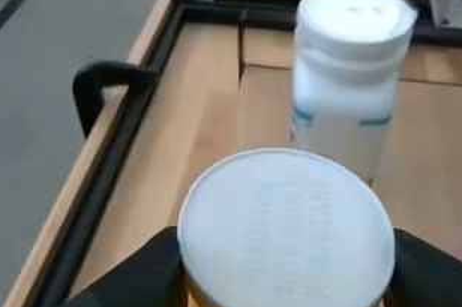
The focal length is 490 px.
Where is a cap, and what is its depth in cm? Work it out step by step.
Pixel: (285, 243)
Edges: (180, 247), (395, 247)
Size in pixels = 395 - 180 = 215 px
Physical size ~ 4.3 cm
Distance from the camera = focal length * physical size / size in pixels = 490 * 4.3 / 215 = 9.8 cm
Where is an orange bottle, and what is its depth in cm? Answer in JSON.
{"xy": [281, 282], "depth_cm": 9.1}
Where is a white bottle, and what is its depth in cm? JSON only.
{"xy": [348, 69], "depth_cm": 16.0}
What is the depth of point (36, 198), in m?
1.39
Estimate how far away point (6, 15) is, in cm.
200.6
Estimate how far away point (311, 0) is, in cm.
16.7
